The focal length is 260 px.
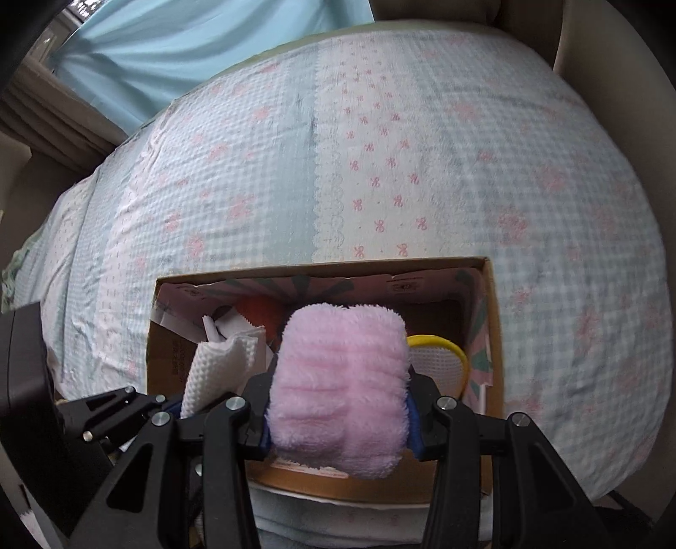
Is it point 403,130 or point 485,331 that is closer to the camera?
point 485,331

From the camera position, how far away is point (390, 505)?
123mm

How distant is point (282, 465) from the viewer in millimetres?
173

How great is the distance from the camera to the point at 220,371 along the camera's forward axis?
0.140 metres

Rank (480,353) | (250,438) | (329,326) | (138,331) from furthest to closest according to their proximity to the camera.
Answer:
(138,331), (480,353), (329,326), (250,438)

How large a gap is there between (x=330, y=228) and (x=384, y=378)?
242 millimetres

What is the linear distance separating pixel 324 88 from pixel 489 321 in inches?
18.07

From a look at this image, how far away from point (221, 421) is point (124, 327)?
0.499m

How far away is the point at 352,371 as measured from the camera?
84 millimetres

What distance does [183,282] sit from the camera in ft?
0.759

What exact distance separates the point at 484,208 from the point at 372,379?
10.14 inches

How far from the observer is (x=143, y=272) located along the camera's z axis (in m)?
0.388

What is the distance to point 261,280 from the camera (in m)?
0.209

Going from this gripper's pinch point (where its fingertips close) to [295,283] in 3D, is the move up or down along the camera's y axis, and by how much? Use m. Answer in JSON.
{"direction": "up", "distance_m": 0.041}

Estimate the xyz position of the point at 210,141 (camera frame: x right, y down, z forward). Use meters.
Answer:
(-0.259, -0.297, 0.416)

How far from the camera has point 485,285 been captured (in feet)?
0.495

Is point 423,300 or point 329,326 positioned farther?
point 423,300

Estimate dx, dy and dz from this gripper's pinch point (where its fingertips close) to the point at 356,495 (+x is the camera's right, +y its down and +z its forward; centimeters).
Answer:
(1.1, 10.3, 0.4)

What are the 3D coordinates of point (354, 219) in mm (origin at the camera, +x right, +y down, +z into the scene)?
(19, -81, 296)

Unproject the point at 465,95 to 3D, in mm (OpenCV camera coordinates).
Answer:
(201, -305, 288)

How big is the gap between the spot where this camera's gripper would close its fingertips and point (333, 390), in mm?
49

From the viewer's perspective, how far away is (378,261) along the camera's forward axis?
172 mm

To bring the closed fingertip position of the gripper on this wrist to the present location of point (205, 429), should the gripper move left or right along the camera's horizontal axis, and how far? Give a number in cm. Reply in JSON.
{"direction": "left", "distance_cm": 4.1}

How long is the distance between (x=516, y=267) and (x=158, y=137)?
33.86 inches

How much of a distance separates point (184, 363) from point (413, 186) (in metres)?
0.340

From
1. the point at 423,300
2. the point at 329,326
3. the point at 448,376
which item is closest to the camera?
the point at 329,326
